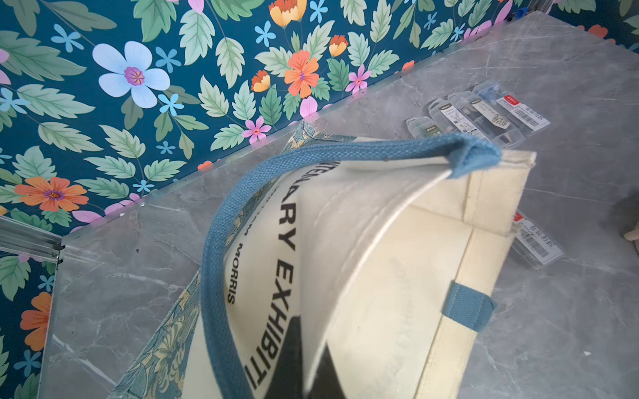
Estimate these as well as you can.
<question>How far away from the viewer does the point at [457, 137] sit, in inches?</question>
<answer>The camera is 3.1 inches from the point at [457, 137].</answer>
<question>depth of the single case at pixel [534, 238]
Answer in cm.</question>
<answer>I'd estimate 30.5 centimetres.</answer>
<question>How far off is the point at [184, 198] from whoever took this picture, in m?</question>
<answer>It's about 0.448 metres away.</answer>
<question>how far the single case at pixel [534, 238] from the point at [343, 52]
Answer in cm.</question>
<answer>roughly 41.9 centimetres</answer>
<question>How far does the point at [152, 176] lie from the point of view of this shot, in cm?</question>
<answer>That's 45.1 centimetres.</answer>
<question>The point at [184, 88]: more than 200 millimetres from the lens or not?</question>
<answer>Yes</answer>
